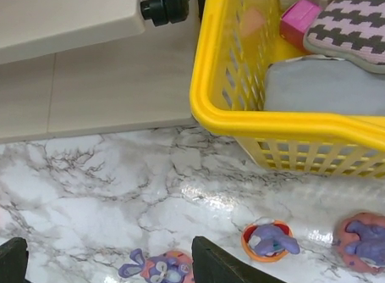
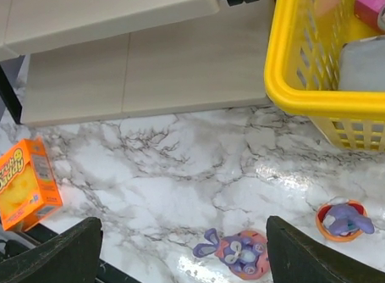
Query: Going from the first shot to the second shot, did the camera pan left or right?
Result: left
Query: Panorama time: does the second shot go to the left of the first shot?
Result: yes
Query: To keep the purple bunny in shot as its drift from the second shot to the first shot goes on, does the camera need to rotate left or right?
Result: left
